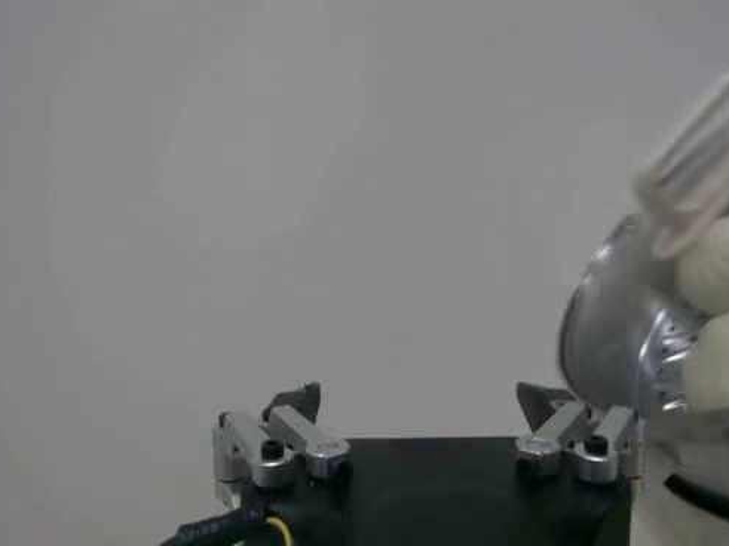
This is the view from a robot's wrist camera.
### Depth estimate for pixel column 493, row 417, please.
Maybe 0.596 m.

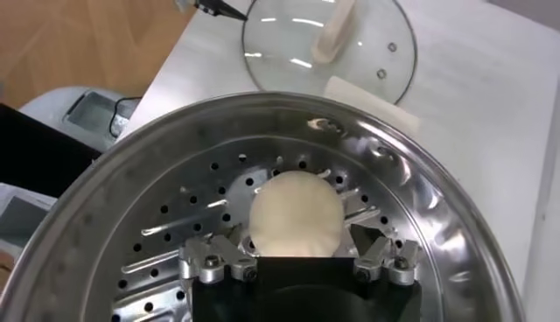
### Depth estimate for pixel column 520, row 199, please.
Maybe 0.420 m.

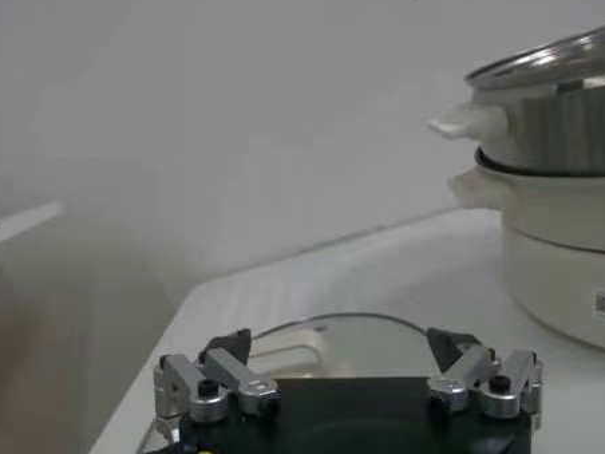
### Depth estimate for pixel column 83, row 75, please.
Maybe 0.671 m.

